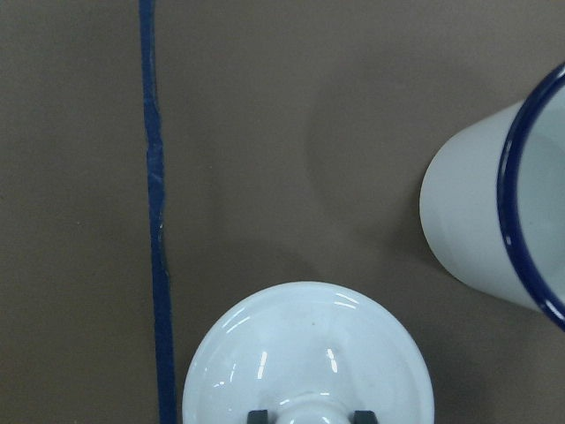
The depth of the mug @ column 503, row 222 is 13.8 cm.
Comparing the lid @ column 309, row 354 with the spot at pixel column 71, row 258, the object at greater depth is the spot at pixel column 71, row 258.
The camera sees the spot at pixel column 325, row 277 at a depth of 23.1 cm.
